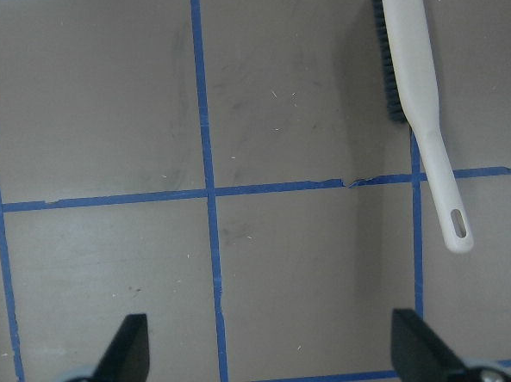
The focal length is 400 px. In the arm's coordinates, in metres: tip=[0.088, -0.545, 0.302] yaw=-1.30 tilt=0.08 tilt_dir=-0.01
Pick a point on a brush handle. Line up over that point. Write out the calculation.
Brush handle: pixel (452, 216)
Spot straight below the gripper: (244, 219)
Gap right in the image ≈ 0.199 m
Gap up in the image ≈ 0.009 m
Image right, in the arm's axes = (cos(yaw), sin(yaw)) = (cos(-1.30), sin(-1.30)) = (0.267, -0.964)
Image up, in the arm's axes = (-sin(yaw), cos(yaw)) = (0.964, 0.267)
Move = gap right × image right + gap up × image up = 0.199 × (0.267, -0.964) + 0.009 × (0.964, 0.267) = (0.062, -0.189) m
New position = tip + move = (0.088, -0.545) + (0.062, -0.189) = (0.150, -0.734) m
Length of the move = √(0.062² + (-0.189)²) = 0.199 m
Lined up before moving (within 0.02 m)? 0.199 ≥ 0.02, so no
